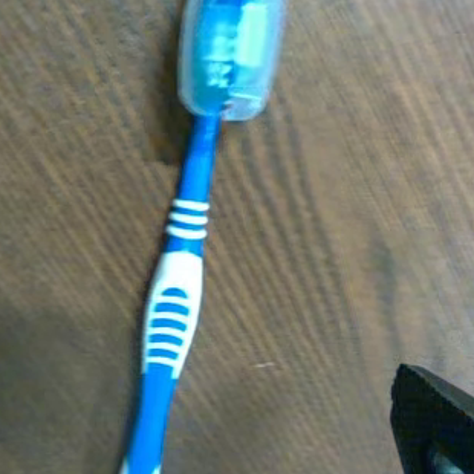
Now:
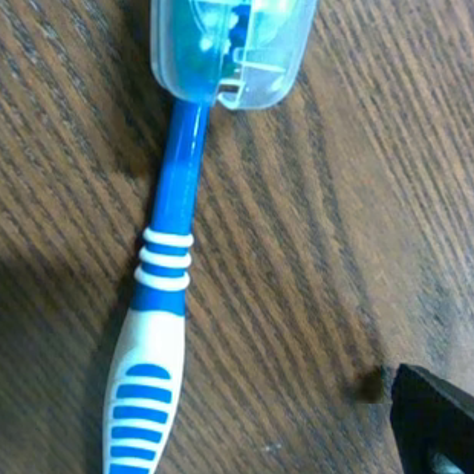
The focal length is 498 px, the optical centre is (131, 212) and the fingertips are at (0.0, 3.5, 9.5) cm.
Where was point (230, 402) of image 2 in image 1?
[234, 329]
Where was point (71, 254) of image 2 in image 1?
[125, 217]
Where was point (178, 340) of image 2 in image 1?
[197, 272]
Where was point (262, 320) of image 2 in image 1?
[256, 267]
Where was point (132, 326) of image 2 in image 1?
[164, 263]
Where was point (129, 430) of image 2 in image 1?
[160, 336]
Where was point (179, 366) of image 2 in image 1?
[198, 290]
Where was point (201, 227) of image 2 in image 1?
[213, 199]
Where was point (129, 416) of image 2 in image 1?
[161, 326]
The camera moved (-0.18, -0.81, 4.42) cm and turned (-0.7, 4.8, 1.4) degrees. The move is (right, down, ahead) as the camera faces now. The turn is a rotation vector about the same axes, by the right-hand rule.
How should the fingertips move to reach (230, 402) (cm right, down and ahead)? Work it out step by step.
In image 1: (234, 329)
Lens distortion: small
Without the rotation = (234, 329) rotated by (0.7, -4.8, -1.4) degrees = (194, 319)
Shift in y = 319 - 402 = -83 px
Pixels from centre = 319 - 212 = 107 px
Depth = (focal length * move down - pixels from centre * move ahead) / shift = (498 * (-0.81) - 107 * 4.42) / (-83) = (-403.38 - 472.94) / (-83) = -876.32 / (-83) = 10.6 cm
Right of the camera = (x - centre x) * depth / focal length = (230 - 131) * 10.6 / 498 = 2.1 cm
Down from the camera = (y - centre y) * depth / focal length = (402 - 212) * 10.6 / 498 = 4.0 cm
Offset = (right, down, depth) - fingertips = (2.1, 4.0, 10.6) - (0.0, 3.5, 9.5) = (2.1, 0.5, 1.1) cm
Between the fingers? maybe
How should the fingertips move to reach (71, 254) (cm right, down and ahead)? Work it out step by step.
In image 1: (125, 217)
Lens distortion: small
Without the rotation = (125, 217) rotated by (0.7, -4.8, -1.4) degrees = (83, 212)
Shift in y = 212 - 254 = -42 px
Pixels from centre = 212 - 212 = 0 px
Depth = (focal length * move down - pixels from centre * move ahead) / shift = (498 * (-0.81) - 0 * 4.42) / (-42) = (-403.38 - 0) / (-42) = -403.38 / (-42) = 9.6 cm
Right of the camera = (x - centre x) * depth / focal length = (71 - 131) * 9.6 / 498 = -1.2 cm
Down from the camera = (y - centre y) * depth / focal length = (254 - 212) * 9.6 / 498 = 0.8 cm
Offset = (right, down, depth) - fingertips = (-1.2, 0.8, 9.6) - (0.0, 3.5, 9.5) = (-1.2, -2.7, 0.1) cm
Between the fingers? no
